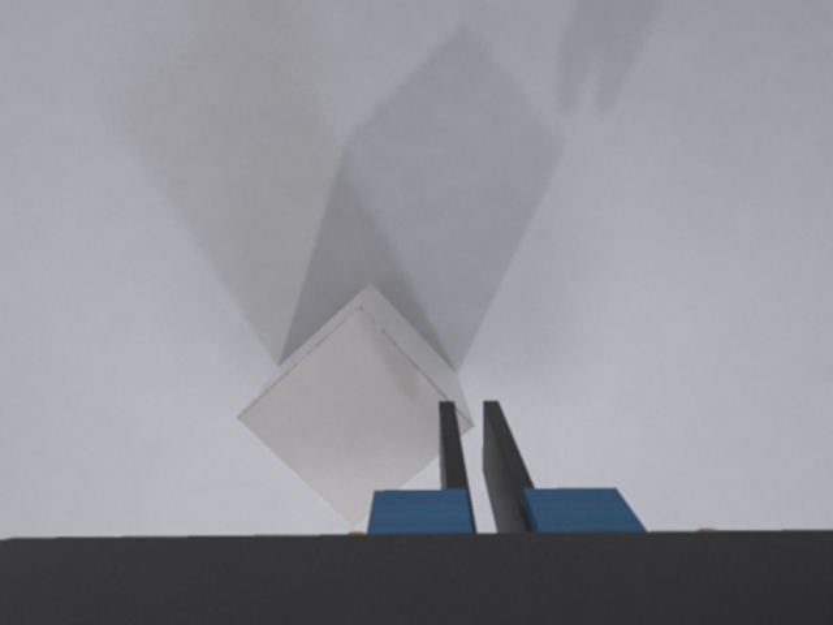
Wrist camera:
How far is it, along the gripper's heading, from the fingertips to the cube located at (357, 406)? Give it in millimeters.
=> Approximately 7mm.
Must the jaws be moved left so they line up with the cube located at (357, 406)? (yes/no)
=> Yes.
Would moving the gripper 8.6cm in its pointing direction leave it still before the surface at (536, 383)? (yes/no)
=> No.
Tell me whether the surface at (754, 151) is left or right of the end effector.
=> From what I can see, right.
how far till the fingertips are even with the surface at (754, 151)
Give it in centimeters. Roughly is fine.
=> Something like 5cm.
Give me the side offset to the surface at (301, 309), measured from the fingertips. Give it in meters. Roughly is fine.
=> From here, 0.05m to the left.
